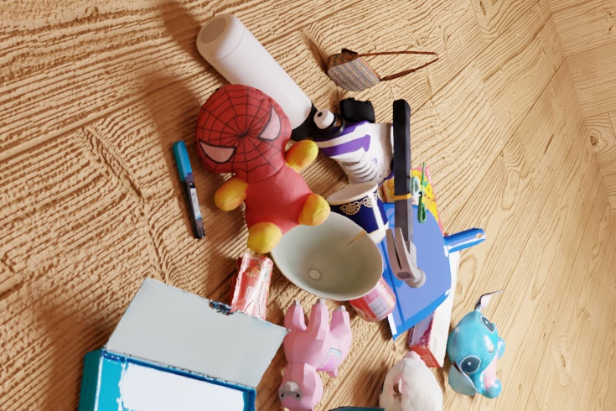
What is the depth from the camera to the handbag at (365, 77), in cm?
129.3
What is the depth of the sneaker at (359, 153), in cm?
126.7
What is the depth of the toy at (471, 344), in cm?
152.5
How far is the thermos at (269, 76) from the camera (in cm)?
108.1
